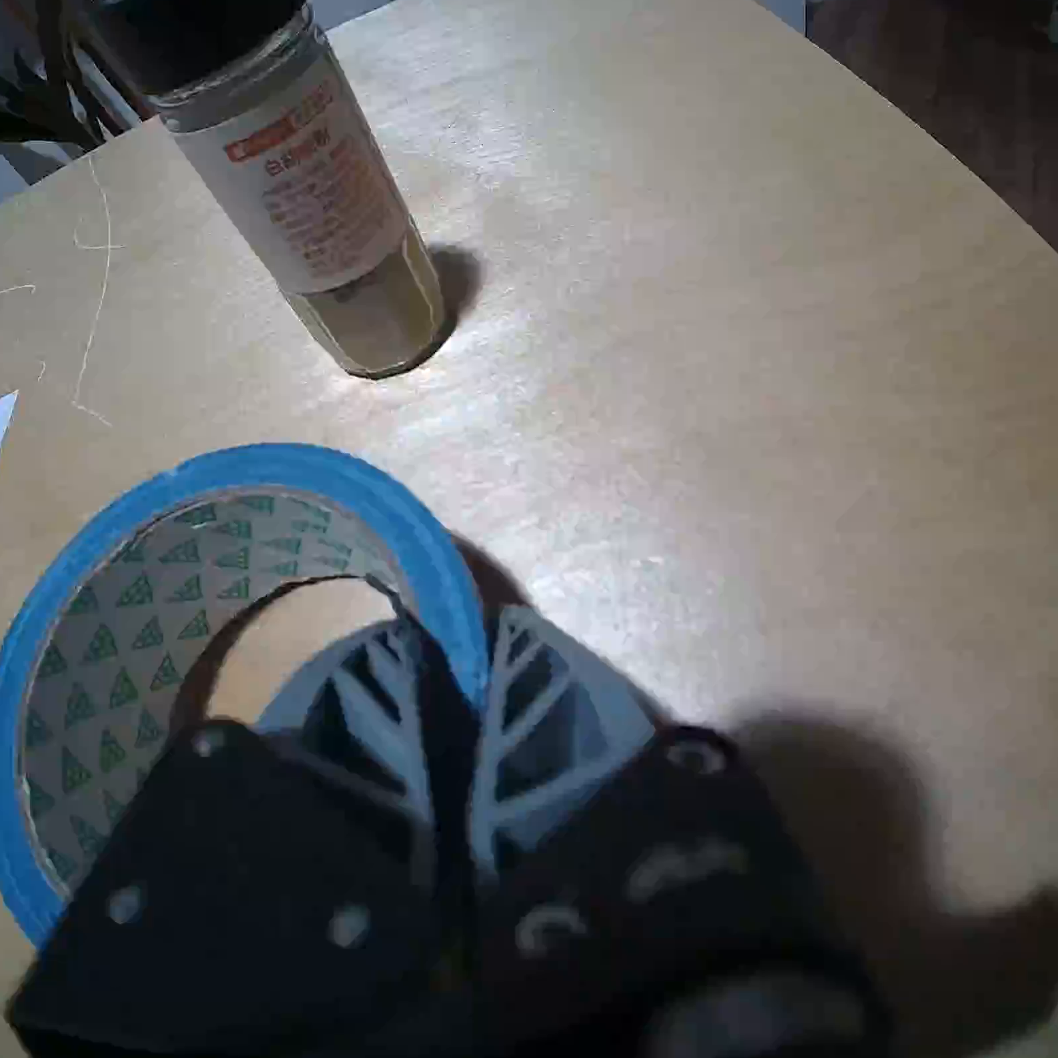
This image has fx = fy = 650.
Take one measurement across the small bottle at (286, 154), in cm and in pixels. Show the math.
Physical size ≈ 3.8 cm
Endpoints: (212, 193), (362, 116)
Size in pixels = √((362 − 212)² + (193 − 116)²) = 169 px
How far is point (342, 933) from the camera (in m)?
0.053
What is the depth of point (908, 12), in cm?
140.2
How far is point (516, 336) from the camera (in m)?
0.188
